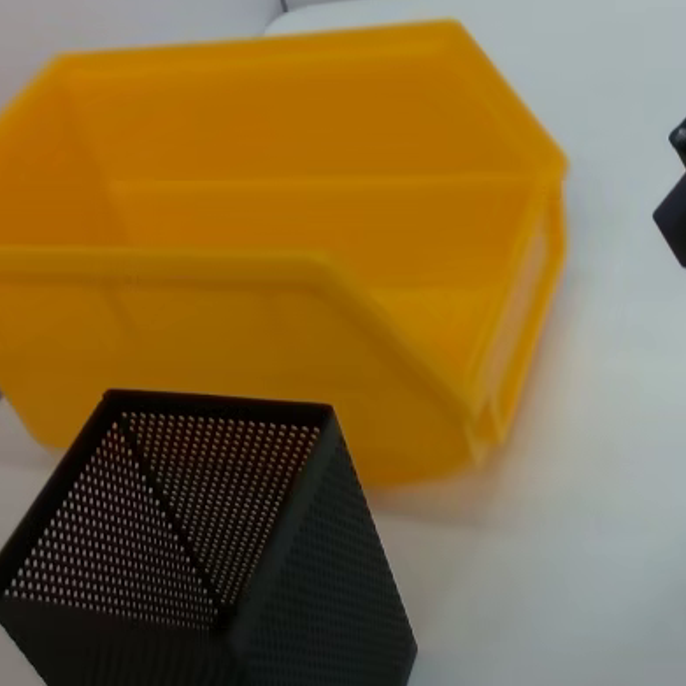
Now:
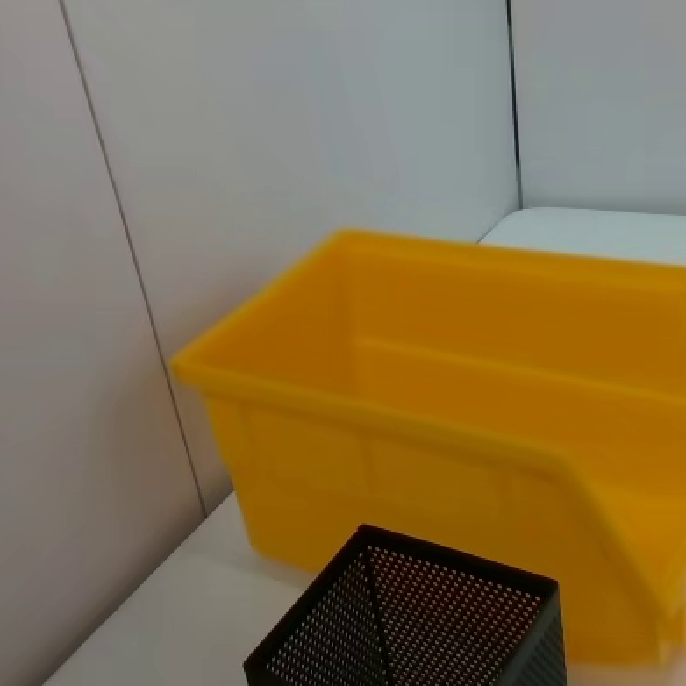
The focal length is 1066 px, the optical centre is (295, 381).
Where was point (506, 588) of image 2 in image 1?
[280, 426]
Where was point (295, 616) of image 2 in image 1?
[39, 516]
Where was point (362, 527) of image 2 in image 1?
[108, 393]
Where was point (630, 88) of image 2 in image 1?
out of view
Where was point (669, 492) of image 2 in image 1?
[470, 282]
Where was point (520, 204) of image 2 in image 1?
[283, 7]
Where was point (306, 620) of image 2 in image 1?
[56, 516]
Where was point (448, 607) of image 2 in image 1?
[227, 463]
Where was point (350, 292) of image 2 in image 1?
[85, 129]
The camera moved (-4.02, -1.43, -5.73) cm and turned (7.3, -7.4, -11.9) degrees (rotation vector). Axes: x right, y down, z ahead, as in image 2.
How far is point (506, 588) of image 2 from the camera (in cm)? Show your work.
In image 1: (280, 426)
Lens distortion: small
Corrected for the turn = (280, 426) rotated by (-7.3, 7.4, 11.9) degrees = (395, 574)
Parallax in x = 395 − 506 = -111 px
Pixels from centre = 395 − 295 = 100 px
Depth = (focal length × move right − pixels from centre × move ahead) ÷ parallax = (1066 × (-4.02) − 100 × (-5.73)) ÷ (-111) = (-4285.32 − (-573)) ÷ (-111) = -3712.32 ÷ (-111) = 33.4 cm
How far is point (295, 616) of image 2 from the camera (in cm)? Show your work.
In image 1: (39, 516)
Lens distortion: small
Corrected for the turn = (39, 516) rotated by (-7.3, 7.4, 11.9) degrees = (140, 609)
Parallax in x = 140 − 295 = -155 px
Pixels from centre = 140 − 295 = -155 px
Depth = (focal length × move right − pixels from centre × move ahead) ÷ parallax = (1066 × (-4.02) − (-155) × (-5.73)) ÷ (-155) = (-4285.32 − 888.15) ÷ (-155) = -5173.47 ÷ (-155) = 33.4 cm
